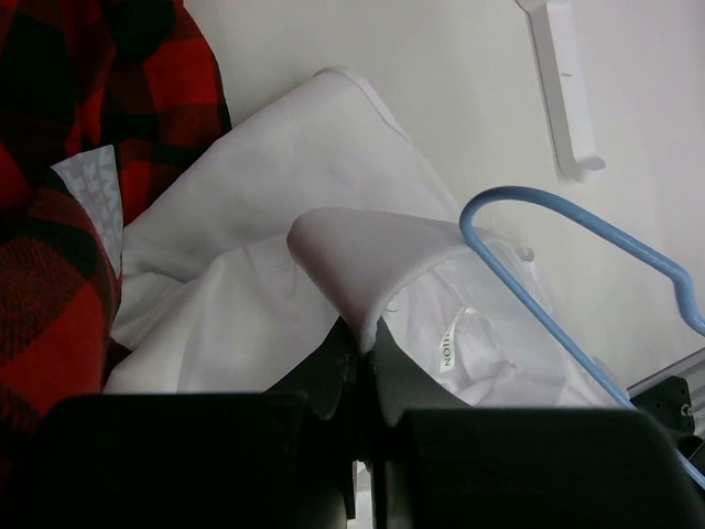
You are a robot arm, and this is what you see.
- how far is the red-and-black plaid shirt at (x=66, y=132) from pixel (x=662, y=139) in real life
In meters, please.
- 0.529 m
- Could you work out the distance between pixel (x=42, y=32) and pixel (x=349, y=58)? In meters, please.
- 0.207 m
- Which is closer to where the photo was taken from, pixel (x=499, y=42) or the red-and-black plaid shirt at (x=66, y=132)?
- The red-and-black plaid shirt at (x=66, y=132)
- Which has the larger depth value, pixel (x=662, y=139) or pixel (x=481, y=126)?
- Pixel (x=662, y=139)
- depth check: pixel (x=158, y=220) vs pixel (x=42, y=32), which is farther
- Pixel (x=158, y=220)
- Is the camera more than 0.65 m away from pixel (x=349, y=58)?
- No
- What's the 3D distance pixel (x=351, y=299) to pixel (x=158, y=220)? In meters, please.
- 0.179 m
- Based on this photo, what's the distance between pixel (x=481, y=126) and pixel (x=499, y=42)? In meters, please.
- 0.077 m
